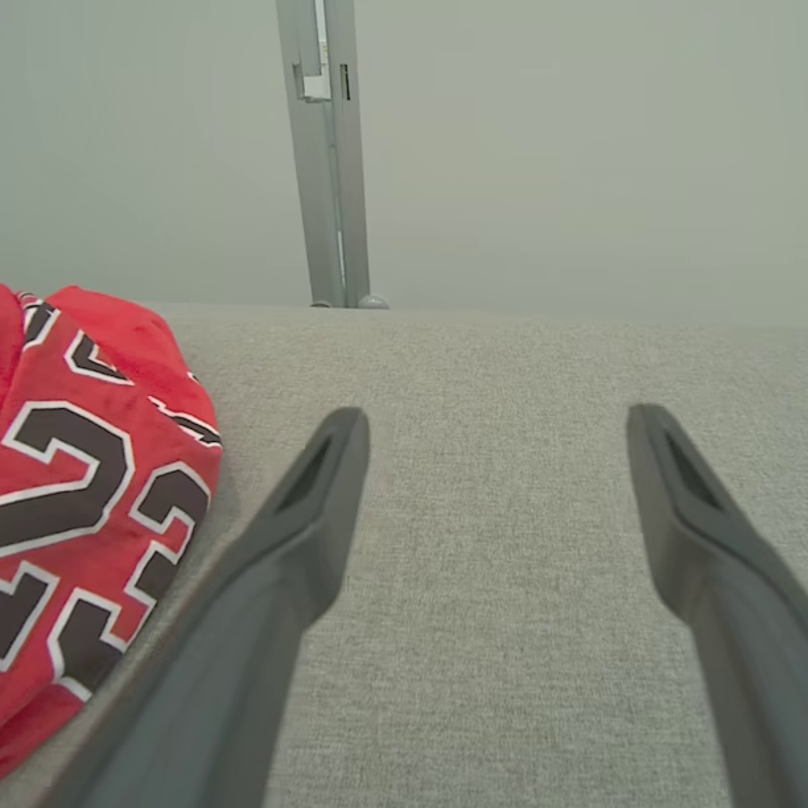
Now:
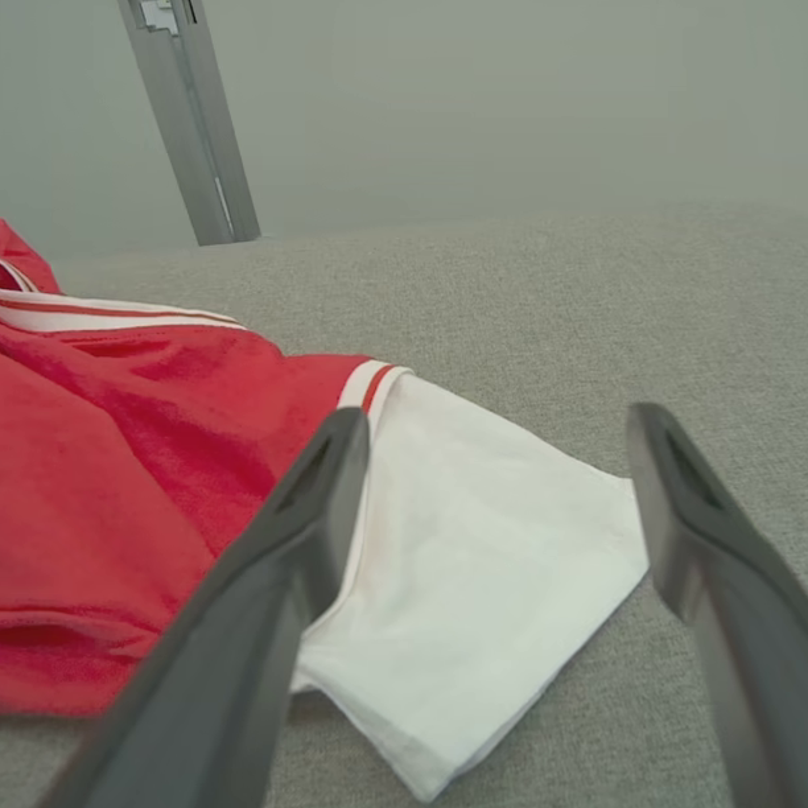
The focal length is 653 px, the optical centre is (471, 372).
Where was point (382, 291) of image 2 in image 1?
[498, 383]
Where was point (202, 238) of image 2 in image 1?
[318, 295]
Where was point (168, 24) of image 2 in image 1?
[324, 95]
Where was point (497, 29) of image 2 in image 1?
[623, 137]
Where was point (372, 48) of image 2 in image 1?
[504, 139]
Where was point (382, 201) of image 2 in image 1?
[487, 278]
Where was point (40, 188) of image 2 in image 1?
[181, 223]
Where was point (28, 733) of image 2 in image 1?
hidden
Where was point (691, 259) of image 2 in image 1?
[799, 396]
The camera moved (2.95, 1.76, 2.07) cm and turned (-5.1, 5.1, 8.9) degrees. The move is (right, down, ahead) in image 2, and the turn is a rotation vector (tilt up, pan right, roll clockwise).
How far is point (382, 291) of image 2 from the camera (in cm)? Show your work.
Match in image 1: (498, 383)
Lens distortion: small
With the camera's turn undone = (498, 383) rotated by (5.1, -5.1, -8.9) degrees = (437, 325)
Shift in x = 437 - 382 = 55 px
Pixels from centre = 437 - 471 = -34 px
Depth = (focal length · move right - pixels from centre · move ahead) / shift = (653 · 2.95 - (-34) · 2.07) / 55 = (1926.35 - (-70.38)) / 55 = 1996.73 / 55 = 36.3 cm
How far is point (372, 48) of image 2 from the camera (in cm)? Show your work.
Match in image 1: (504, 139)
Lens distortion: small
With the camera's turn undone = (504, 139) rotated by (5.1, -5.1, -8.9) degrees = (404, 73)
Shift in x = 404 - 372 = 32 px
Pixels from centre = 404 - 471 = -67 px
Depth = (focal length · move right - pixels from centre · move ahead) / shift = (653 · 2.95 - (-67) · 2.07) / 32 = (1926.35 - (-138.69)) / 32 = 2065.04 / 32 = 64.5 cm
